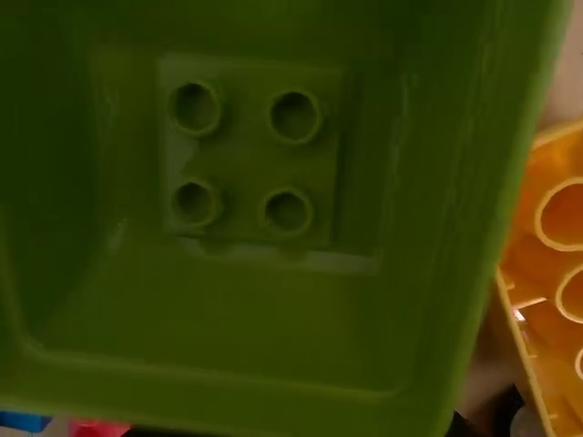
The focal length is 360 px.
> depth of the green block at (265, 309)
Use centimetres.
6.0
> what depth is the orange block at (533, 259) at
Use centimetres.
7.0
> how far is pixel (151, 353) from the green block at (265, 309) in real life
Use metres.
0.019
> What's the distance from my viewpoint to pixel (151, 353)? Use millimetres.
54
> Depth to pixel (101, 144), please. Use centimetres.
6.2
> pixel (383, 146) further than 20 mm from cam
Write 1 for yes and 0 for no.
1
